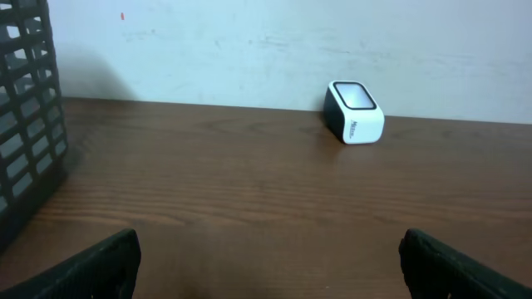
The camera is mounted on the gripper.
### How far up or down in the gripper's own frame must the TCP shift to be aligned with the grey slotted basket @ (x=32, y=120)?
2.1 centimeters down

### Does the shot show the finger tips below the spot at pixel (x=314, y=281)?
nope

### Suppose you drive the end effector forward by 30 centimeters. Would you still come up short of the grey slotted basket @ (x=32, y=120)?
nope

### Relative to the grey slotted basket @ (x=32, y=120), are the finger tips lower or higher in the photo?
lower

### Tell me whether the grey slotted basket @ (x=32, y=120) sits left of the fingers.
yep

